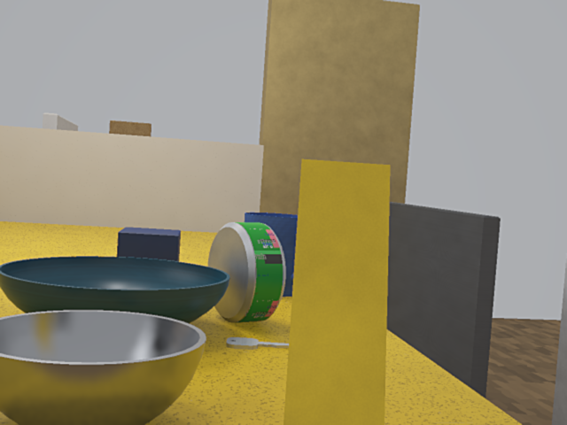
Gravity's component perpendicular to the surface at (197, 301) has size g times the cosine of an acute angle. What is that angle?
roughly 66°

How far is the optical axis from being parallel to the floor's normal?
roughly 87°

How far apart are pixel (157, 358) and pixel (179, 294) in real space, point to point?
roughly 178 mm

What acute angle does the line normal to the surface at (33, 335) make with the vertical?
roughly 71°

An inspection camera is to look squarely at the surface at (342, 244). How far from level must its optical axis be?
roughly 23°

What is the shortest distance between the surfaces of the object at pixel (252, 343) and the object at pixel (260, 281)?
roughly 41 mm

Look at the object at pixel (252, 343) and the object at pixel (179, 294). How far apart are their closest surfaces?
roughly 25 mm

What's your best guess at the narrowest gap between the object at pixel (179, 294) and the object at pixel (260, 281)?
roughly 8 mm

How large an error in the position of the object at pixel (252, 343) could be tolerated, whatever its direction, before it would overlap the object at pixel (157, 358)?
roughly 125 mm

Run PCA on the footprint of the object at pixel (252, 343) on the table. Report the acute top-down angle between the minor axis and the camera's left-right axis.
roughly 89°

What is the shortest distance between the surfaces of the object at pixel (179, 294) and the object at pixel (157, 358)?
roughly 65 mm

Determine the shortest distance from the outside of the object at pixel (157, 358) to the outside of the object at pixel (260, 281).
roughly 174 mm

